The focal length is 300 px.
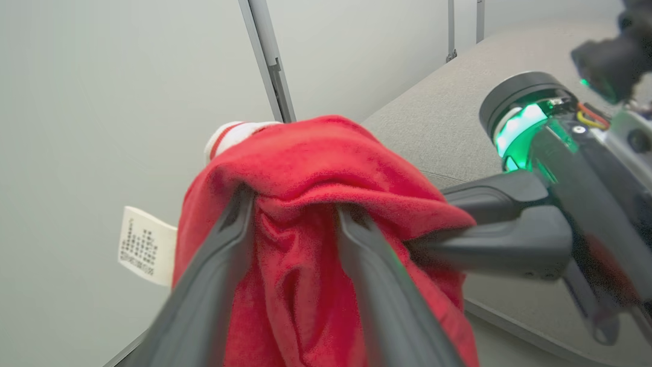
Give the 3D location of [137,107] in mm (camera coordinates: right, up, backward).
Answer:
(-360, 145, -526)

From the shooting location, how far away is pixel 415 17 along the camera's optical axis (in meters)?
1.167

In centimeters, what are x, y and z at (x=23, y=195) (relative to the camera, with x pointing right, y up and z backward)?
(-49.2, -2.1, -42.9)

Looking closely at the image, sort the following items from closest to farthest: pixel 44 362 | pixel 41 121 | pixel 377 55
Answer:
pixel 41 121, pixel 44 362, pixel 377 55

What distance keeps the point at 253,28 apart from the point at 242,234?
71.9 cm

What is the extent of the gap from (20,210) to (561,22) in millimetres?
1418

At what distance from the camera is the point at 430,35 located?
50.80 inches

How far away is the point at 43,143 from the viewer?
0.432 meters

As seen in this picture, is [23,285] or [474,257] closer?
[474,257]

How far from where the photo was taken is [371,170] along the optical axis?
97 mm

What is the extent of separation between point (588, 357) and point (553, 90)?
1.494ft

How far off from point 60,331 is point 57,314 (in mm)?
37

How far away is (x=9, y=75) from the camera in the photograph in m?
0.380

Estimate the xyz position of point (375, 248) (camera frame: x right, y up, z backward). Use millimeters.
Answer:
(12, -16, -77)

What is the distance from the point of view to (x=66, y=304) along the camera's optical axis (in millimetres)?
514

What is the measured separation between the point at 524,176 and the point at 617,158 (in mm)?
29

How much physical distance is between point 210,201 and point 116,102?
55.2cm

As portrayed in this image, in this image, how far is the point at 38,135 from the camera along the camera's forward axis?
0.425m

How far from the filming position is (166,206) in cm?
61.6

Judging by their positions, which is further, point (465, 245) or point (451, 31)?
point (451, 31)

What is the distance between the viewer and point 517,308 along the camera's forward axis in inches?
17.65

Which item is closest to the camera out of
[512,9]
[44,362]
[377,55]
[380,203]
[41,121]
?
[380,203]

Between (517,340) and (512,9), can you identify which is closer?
(517,340)
